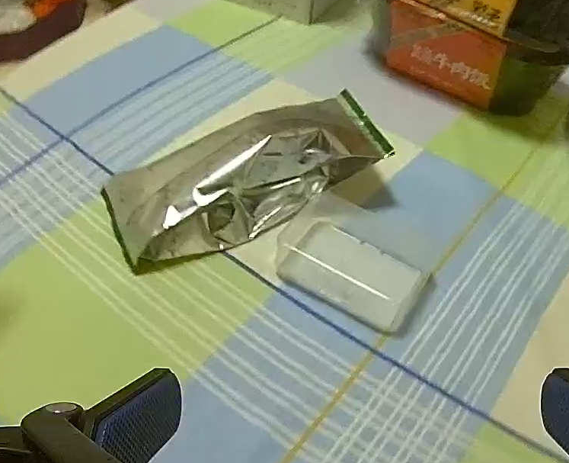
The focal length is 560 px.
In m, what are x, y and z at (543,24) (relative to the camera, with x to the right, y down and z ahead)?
(0.190, -0.157, 0.374)

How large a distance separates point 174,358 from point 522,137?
0.337 metres

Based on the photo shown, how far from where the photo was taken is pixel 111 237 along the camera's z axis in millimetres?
367

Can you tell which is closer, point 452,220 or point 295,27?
point 452,220

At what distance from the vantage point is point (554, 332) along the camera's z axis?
32.9 cm

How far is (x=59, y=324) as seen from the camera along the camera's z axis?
0.321 metres

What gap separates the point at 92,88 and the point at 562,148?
1.357 feet

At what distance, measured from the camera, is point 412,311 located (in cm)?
33.8

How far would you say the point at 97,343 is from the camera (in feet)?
1.031

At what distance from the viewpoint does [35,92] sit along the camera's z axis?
46.6 cm

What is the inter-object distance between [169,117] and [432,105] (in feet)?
0.731

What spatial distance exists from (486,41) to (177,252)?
0.280 meters

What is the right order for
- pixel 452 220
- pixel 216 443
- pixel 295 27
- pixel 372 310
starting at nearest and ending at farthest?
pixel 216 443 < pixel 372 310 < pixel 452 220 < pixel 295 27

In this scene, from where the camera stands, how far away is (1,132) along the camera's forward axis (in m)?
0.431

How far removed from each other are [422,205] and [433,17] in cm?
15.5

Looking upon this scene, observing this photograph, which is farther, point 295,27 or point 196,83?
point 295,27

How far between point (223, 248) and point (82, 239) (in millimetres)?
96

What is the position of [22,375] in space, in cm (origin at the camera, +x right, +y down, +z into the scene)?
(-15.2, 8.1, 29.6)

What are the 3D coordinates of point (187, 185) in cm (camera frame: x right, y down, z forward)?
(-5.9, -2.8, 34.4)

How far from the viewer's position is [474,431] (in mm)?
286

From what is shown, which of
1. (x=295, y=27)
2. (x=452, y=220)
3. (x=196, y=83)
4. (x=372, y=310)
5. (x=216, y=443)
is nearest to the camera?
(x=216, y=443)

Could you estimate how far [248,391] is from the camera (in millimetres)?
300

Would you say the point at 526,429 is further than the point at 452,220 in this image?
No
